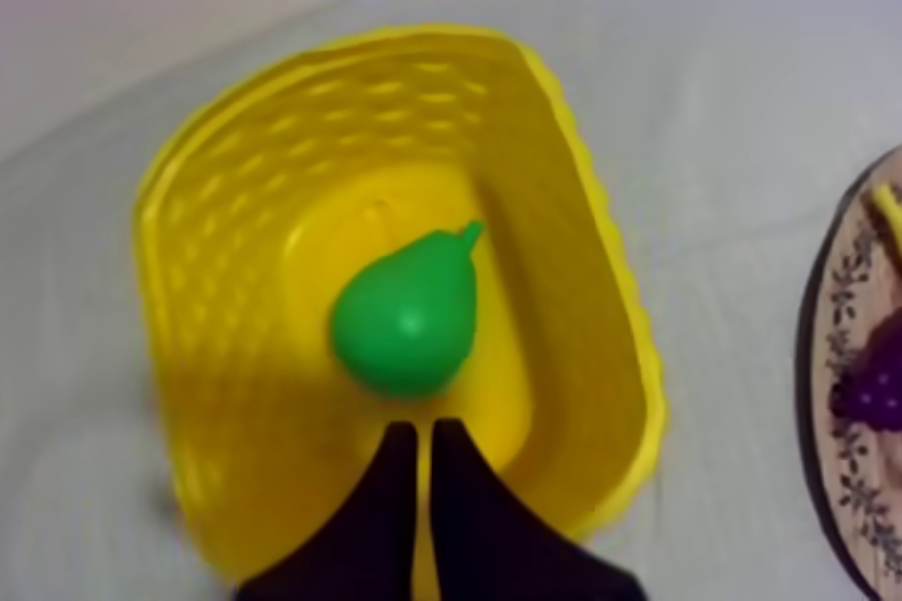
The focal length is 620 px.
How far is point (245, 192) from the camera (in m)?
0.318
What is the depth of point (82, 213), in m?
0.410
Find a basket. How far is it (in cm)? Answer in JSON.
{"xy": [248, 240], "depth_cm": 33.4}
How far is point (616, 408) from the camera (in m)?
0.232
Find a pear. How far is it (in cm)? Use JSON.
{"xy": [407, 312], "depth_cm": 28.6}
